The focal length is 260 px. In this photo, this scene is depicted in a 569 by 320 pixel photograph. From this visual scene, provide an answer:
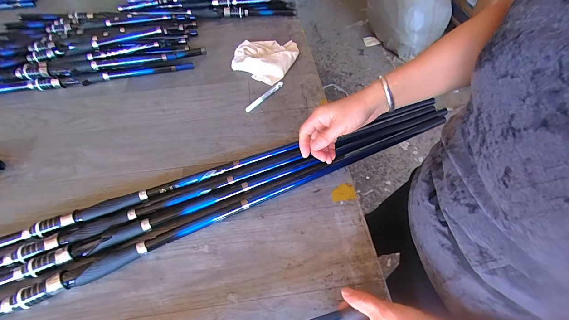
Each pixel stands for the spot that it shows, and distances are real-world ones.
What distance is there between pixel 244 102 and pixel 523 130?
514 mm

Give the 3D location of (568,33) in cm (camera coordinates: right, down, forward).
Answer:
(18.5, -8.2, 17.1)

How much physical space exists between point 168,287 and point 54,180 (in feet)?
1.063

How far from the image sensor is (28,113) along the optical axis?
1.984 feet

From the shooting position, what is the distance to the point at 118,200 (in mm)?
452

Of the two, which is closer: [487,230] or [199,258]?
[487,230]

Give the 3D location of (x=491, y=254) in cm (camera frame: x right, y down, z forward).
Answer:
(19.9, 9.1, 25.2)

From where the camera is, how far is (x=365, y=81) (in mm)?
1899

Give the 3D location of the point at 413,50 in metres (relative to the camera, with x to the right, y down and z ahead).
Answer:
(0.939, -0.799, 1.923)

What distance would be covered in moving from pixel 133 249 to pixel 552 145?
1.616 feet

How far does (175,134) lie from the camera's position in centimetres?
57.2

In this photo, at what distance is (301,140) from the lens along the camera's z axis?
17.08 inches

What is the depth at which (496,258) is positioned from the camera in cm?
25.0

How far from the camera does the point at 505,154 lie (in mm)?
204

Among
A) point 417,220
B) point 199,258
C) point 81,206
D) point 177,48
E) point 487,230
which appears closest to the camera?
point 487,230

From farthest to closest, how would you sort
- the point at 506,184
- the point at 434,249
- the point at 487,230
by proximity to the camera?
1. the point at 434,249
2. the point at 487,230
3. the point at 506,184

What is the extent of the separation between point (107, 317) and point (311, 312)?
28.3 centimetres

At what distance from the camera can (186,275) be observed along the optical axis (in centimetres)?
39.9

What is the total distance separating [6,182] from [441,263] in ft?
2.428

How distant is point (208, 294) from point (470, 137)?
38.5 centimetres

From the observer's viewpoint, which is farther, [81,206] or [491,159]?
[81,206]

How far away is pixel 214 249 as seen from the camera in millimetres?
420

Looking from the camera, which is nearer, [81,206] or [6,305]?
[6,305]
